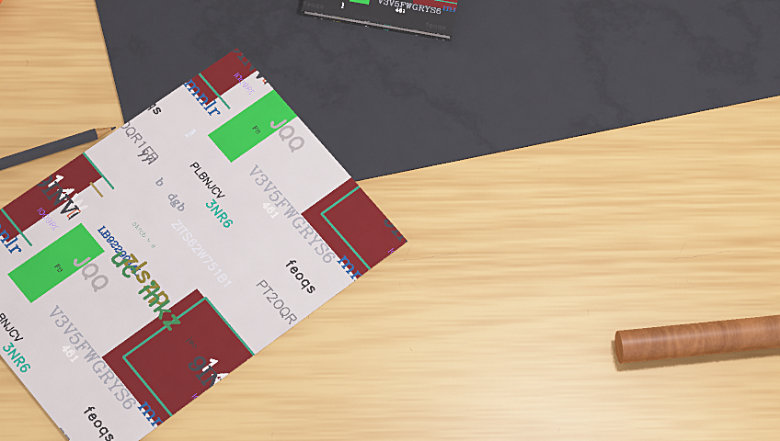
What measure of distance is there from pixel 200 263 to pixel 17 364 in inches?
6.19

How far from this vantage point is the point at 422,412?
1.691 metres

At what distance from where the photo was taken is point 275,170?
1.756 meters

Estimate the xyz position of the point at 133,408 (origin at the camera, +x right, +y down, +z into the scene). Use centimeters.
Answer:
(-18.8, 13.8, 166.9)

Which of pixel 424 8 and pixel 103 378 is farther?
pixel 424 8

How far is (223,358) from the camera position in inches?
66.57

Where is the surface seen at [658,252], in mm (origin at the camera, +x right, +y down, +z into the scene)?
(207, 25, 1760)

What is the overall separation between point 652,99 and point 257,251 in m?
0.342

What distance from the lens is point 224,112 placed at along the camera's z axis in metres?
1.772

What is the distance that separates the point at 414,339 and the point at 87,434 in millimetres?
253

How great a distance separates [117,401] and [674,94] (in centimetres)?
50.7

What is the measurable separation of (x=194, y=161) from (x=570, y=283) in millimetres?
304

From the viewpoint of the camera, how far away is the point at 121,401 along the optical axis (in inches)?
65.77

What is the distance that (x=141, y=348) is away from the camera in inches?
66.47

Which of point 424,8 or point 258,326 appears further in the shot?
point 424,8

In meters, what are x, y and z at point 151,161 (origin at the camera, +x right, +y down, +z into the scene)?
(-0.183, -0.046, 1.750)

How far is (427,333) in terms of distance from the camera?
1.716m

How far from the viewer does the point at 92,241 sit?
171.9 centimetres

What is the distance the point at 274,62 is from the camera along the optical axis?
1794 millimetres

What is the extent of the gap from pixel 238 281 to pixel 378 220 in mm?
119
